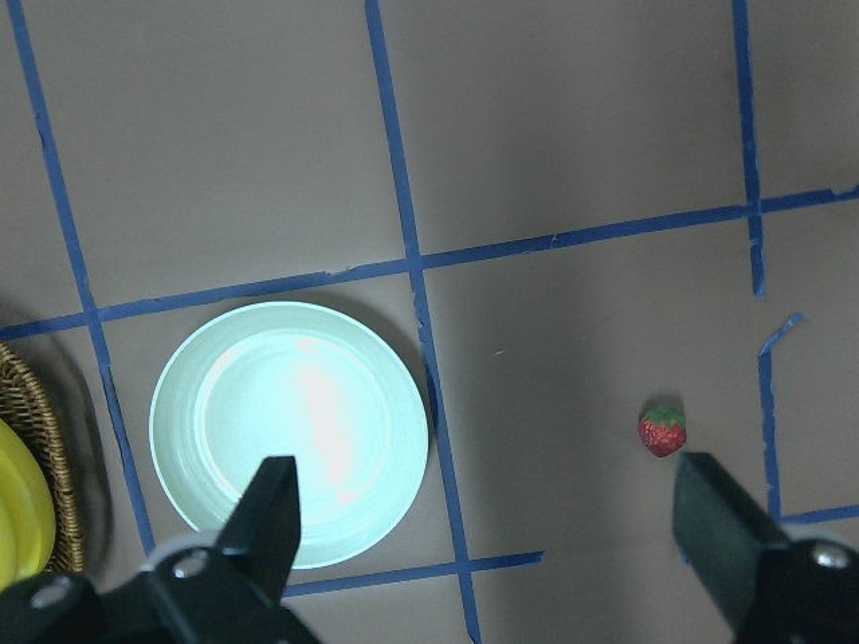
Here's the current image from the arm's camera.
the strawberry side relative to gripper (left/right) = Right
the plate located at (275, 379) horizontal offset from tool tip = 14 centimeters left
the plate located at (275, 379) approach depth from the gripper tips = 29 centimeters
